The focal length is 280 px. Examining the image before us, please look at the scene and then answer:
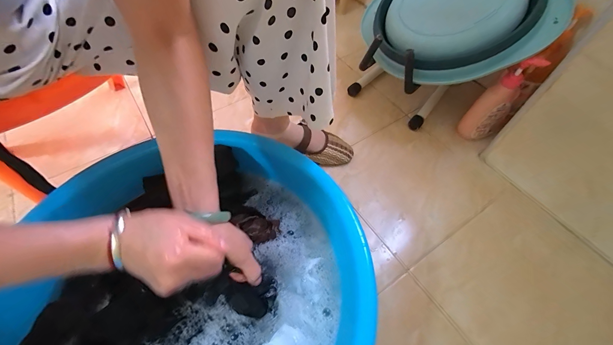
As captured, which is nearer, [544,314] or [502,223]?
[544,314]

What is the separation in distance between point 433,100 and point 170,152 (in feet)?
2.130

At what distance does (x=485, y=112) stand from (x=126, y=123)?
89.0 cm

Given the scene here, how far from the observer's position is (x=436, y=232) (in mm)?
573

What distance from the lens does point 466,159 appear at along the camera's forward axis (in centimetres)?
66.6

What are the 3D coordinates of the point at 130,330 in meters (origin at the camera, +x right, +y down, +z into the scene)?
(-0.239, 0.214, 0.384)

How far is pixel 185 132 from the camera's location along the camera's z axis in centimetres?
31.5

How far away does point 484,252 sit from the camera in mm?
545

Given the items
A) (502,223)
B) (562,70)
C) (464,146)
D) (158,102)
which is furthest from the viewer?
(464,146)

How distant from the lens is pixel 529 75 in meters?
0.598

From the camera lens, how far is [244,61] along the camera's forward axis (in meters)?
0.402

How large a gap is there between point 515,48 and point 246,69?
0.642 metres

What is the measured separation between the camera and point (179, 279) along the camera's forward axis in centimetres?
27.7

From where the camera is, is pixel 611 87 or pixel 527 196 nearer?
pixel 611 87

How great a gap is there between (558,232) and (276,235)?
57.2 centimetres

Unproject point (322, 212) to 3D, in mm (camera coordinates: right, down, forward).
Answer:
(26, 64, 451)

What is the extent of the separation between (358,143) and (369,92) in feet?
0.673

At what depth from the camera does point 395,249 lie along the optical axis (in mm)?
558

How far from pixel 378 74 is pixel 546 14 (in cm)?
39.5

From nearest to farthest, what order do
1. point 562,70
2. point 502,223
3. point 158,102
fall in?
point 158,102 → point 562,70 → point 502,223

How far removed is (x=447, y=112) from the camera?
0.733 m

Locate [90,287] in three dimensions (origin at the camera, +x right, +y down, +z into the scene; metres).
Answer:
(-0.318, 0.169, 0.417)

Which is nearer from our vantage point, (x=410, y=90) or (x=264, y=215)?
(x=264, y=215)
